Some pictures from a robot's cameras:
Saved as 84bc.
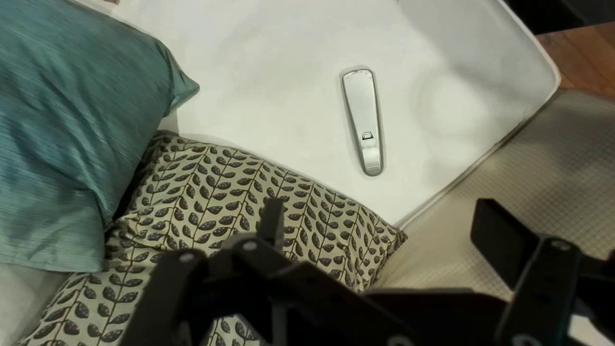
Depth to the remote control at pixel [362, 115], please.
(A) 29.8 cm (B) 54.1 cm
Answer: B
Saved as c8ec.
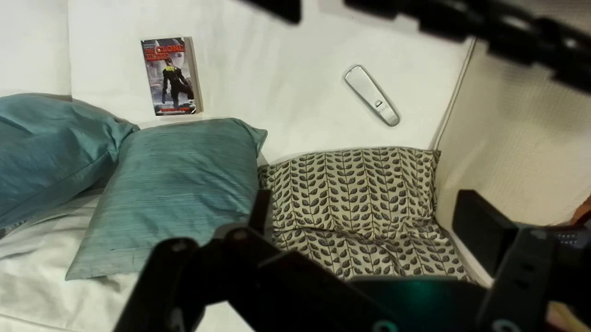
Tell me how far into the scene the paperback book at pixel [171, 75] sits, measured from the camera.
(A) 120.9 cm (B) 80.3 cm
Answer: B
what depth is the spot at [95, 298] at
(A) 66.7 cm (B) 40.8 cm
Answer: A
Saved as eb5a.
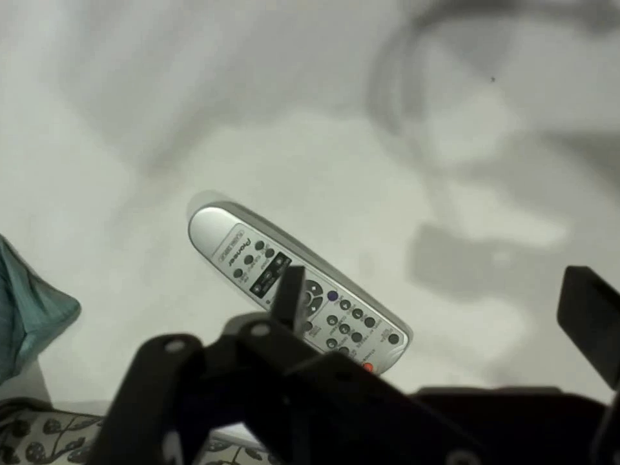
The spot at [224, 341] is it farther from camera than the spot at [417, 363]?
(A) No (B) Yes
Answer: A
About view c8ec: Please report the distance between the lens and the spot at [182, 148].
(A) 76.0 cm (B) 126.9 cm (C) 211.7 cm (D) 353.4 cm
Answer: A
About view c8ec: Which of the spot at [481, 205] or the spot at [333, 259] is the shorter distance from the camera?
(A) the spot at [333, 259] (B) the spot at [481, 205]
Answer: B
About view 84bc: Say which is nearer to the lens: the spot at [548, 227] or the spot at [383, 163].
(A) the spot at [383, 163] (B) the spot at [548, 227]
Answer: B
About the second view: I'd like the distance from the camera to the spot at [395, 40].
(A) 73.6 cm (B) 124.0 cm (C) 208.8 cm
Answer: A
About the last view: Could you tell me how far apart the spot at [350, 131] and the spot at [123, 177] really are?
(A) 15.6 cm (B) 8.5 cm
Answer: A
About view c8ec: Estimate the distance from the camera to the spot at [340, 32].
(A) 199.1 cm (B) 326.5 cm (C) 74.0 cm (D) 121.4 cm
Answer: C
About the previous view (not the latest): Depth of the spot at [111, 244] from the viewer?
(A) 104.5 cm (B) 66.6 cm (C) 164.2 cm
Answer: B
